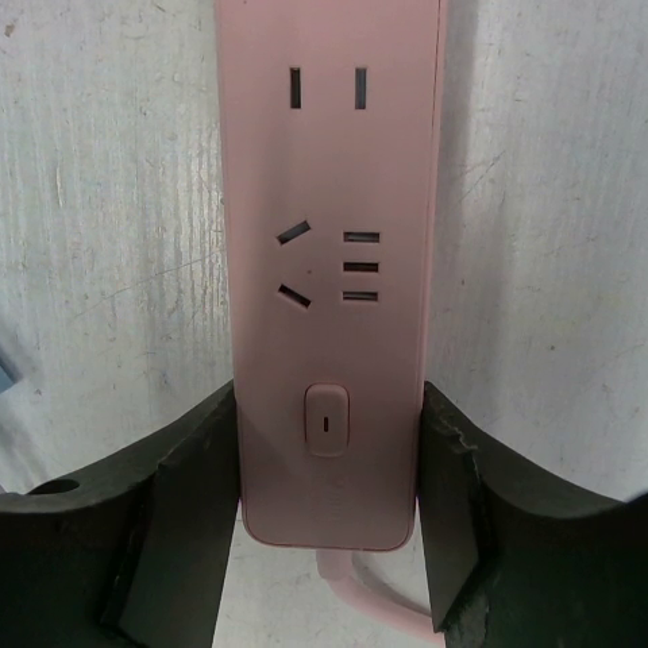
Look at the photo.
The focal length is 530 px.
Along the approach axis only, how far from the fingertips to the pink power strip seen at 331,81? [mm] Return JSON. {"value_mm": 18}
